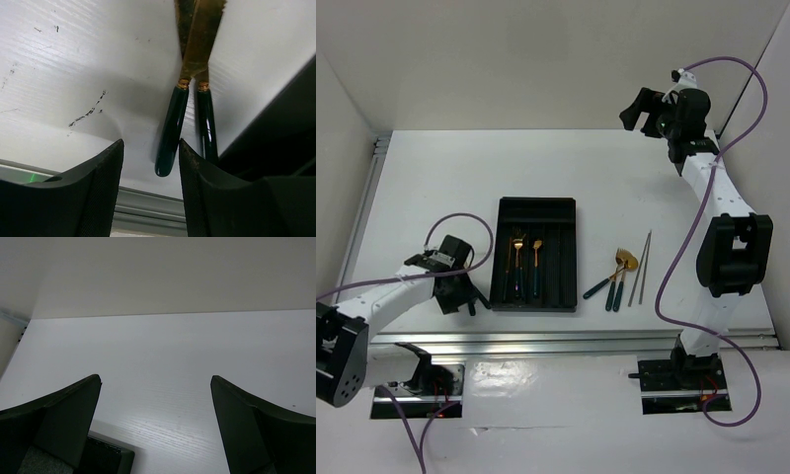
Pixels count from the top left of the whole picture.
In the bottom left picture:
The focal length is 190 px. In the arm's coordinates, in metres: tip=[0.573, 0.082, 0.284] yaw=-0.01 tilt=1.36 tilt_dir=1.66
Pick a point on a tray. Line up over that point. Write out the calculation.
Tray: pixel (106, 456)
Where the gripper would land: (212, 421)
Gap right in the image ≈ -0.200 m
Gap up in the image ≈ -0.062 m
Image right, in the arm's axes = (cos(yaw), sin(yaw)) = (cos(-0.01), sin(-0.01)) = (1.000, -0.010)
Image up, in the arm's axes = (-sin(yaw), cos(yaw)) = (0.010, 1.000)
Move = gap right * image right + gap up * image up = -0.200 * (1.000, -0.010) + (-0.062) * (0.010, 1.000) = (-0.201, -0.060) m
New position = tip + move = (0.573, 0.082) + (-0.201, -0.060) = (0.372, 0.022) m
Distance to move = sqrt((-0.201)^2 + (-0.060)^2) = 0.210 m
Lined up before moving (within 0.02 m)? 0.210 >= 0.02, so no
